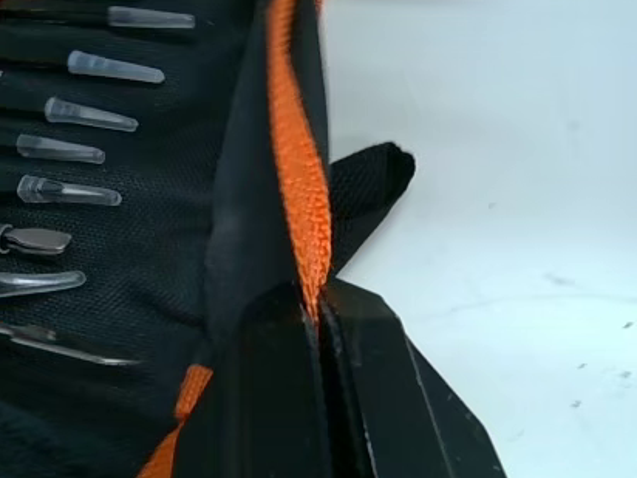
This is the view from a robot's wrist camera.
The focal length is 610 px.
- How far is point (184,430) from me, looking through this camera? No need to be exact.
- Depth: 6 cm.
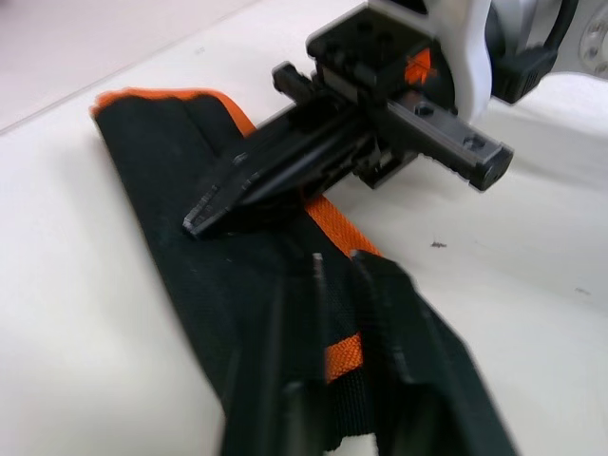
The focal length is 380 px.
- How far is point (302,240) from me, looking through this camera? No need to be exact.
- Depth: 14 cm.
